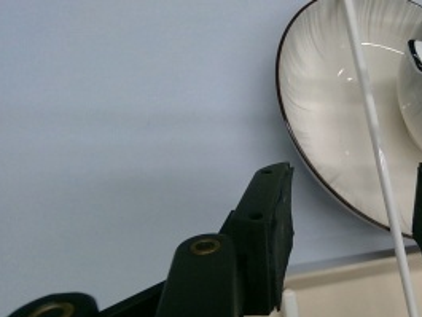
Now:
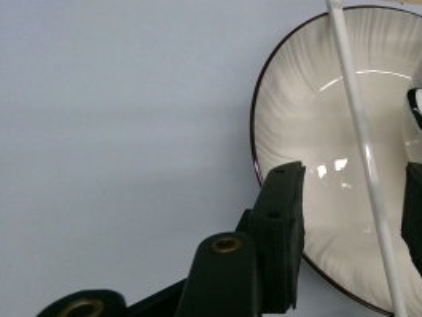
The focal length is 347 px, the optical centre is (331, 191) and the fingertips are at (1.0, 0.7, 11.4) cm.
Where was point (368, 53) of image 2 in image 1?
[368, 30]
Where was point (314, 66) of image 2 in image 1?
[324, 37]
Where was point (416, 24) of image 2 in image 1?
[409, 9]
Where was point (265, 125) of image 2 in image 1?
[287, 78]
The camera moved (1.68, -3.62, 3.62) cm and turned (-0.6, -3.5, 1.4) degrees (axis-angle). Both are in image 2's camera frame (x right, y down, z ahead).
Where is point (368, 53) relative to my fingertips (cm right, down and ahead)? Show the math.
In image 1: (368, 30)
Lens distortion: small
Without the rotation = (368, 30) rotated by (0.6, 3.5, -1.4) degrees = (386, 23)
Parallax in y = 23 - 53 = -30 px
Pixels from centre = 23 - 191 = -168 px
Depth = (focal length * move down - pixels from centre * move ahead) / parallax = (347 * (-3.62) - (-168) * 3.62) / (-30) = (-1256.14 - (-608.16)) / (-30) = -647.98 / (-30) = 21.6 cm
Right of the camera = (x - centre x) * depth / focal length = (368 - 331) * 21.6 / 347 = 2.3 cm
Down from the camera = (y - centre y) * depth / focal length = (53 - 191) * 21.6 / 347 = -8.6 cm
Offset = (right, down, depth) - fingertips = (2.3, -8.6, 21.6) - (1.0, 0.7, 11.4) = (1.3, -9.3, 10.2) cm
Would closing now pinch that exact spot? no
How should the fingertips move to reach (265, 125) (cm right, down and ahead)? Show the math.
In image 1: (287, 78)
Lens distortion: small
Without the rotation = (287, 78) rotated by (0.6, 3.5, -1.4) degrees = (306, 76)
Parallax in y = 76 - 125 = -49 px
Pixels from centre = 76 - 191 = -115 px
Depth = (focal length * move down - pixels from centre * move ahead) / parallax = (347 * (-3.62) - (-115) * 3.62) / (-49) = (-1256.14 - (-416.3)) / (-49) = -839.84 / (-49) = 17.1 cm
Right of the camera = (x - centre x) * depth / focal length = (265 - 331) * 17.1 / 347 = -3.3 cm
Down from the camera = (y - centre y) * depth / focal length = (125 - 191) * 17.1 / 347 = -3.3 cm
Offset = (right, down, depth) - fingertips = (-3.3, -3.3, 17.1) - (1.0, 0.7, 11.4) = (-4.3, -4.0, 5.7) cm
Would closing now pinch that exact spot? no
